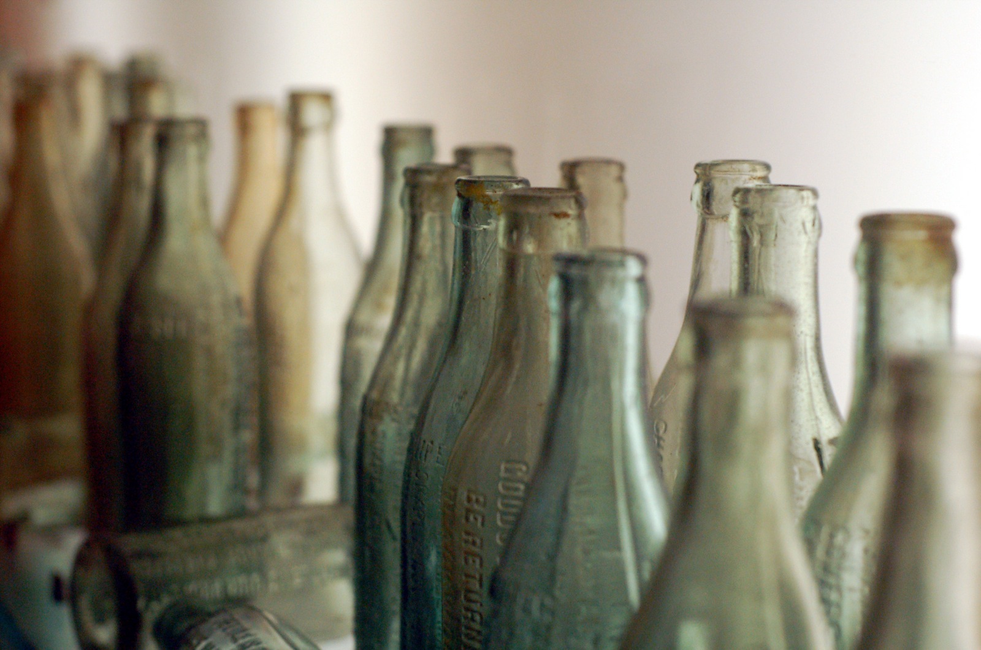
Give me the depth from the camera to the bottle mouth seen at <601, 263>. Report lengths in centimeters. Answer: Approximately 43.9 cm.
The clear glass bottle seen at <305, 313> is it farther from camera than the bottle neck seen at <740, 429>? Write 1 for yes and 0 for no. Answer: 1
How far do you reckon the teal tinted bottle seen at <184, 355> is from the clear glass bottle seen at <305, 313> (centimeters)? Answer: Approximately 7.4 cm.
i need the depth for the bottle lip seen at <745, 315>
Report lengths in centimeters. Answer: Approximately 40.3 cm.
